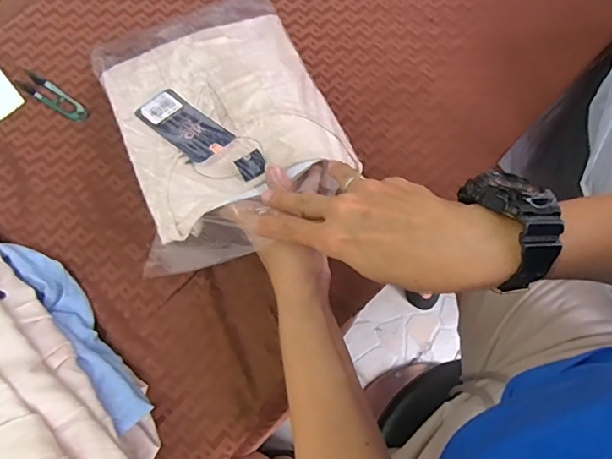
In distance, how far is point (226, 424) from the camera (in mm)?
440

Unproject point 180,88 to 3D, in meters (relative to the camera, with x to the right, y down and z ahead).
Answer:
(-0.130, -0.147, 0.512)

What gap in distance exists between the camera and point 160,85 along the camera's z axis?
1.706 ft

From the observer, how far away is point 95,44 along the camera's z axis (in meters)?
0.599

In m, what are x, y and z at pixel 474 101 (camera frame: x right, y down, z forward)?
(0.193, -0.146, 0.538)

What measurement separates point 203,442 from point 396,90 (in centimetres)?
42.0

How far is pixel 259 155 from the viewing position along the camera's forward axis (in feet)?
1.433

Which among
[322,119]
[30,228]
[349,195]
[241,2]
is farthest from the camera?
[241,2]

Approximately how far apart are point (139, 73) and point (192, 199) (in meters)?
0.202

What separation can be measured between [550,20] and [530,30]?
2.7cm

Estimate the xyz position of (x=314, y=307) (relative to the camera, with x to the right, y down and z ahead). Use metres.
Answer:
(0.007, 0.062, 0.378)

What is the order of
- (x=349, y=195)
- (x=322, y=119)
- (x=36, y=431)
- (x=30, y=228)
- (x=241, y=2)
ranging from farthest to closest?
(x=241, y=2)
(x=30, y=228)
(x=322, y=119)
(x=36, y=431)
(x=349, y=195)

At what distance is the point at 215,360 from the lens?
463 mm

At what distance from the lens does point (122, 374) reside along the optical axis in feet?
1.447

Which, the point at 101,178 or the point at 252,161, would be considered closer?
the point at 252,161

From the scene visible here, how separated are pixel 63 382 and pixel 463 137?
45.4cm

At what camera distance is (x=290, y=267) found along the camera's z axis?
382mm

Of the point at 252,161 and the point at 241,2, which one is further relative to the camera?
the point at 241,2

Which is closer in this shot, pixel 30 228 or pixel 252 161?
pixel 252 161

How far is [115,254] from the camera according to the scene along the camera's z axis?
50.5cm

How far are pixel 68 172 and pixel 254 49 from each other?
0.802ft

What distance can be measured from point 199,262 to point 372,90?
0.941 feet

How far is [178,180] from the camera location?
43.8 cm
